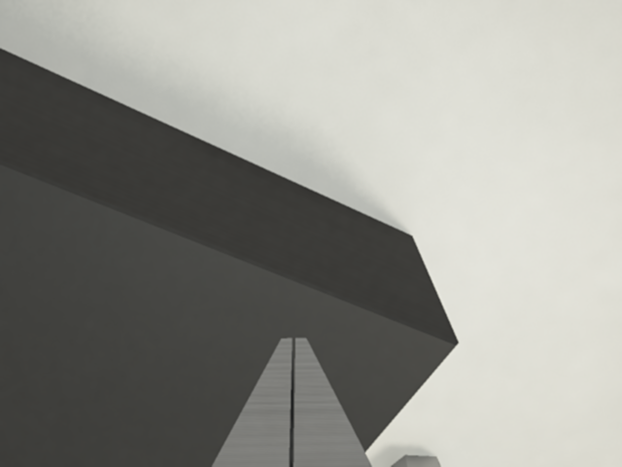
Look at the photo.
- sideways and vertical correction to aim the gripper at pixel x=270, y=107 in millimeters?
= 9 to the left, 24 up
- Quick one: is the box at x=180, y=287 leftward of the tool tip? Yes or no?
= Yes.
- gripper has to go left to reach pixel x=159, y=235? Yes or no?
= Yes.
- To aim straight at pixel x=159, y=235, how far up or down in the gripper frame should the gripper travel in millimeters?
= 10 up
